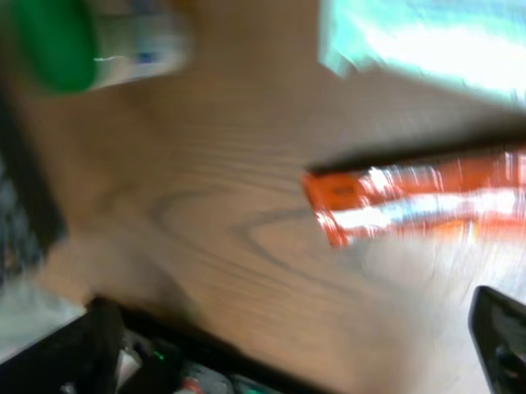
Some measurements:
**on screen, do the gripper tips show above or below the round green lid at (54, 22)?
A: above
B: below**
B

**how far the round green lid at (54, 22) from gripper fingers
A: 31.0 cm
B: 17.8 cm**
B

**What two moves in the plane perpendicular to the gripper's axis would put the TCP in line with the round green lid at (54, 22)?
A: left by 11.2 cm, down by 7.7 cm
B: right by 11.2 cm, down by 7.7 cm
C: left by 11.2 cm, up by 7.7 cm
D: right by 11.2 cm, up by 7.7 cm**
C

